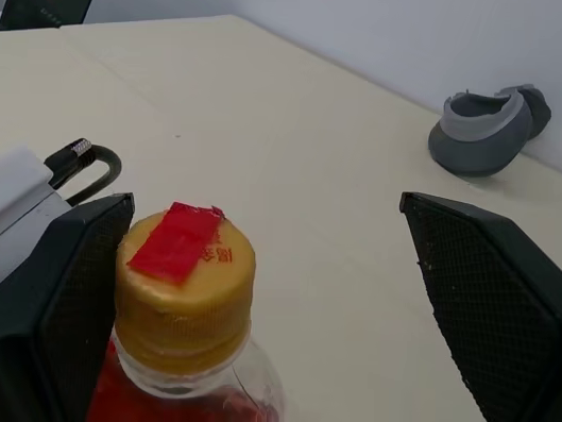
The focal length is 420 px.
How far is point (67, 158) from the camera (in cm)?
14.5
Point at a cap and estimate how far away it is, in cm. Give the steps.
Position in the image: (184, 277)
Edges: (116, 288), (251, 301)
Span in pixels = √((251 - 116)² + (301 - 288)²) = 136 px
Real span ≈ 2.8 cm
Distance = focal length · real span / span in pixels = 420 · 2.8 / 136 = 8.6 cm
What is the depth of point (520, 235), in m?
0.072
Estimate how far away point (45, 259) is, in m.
0.067
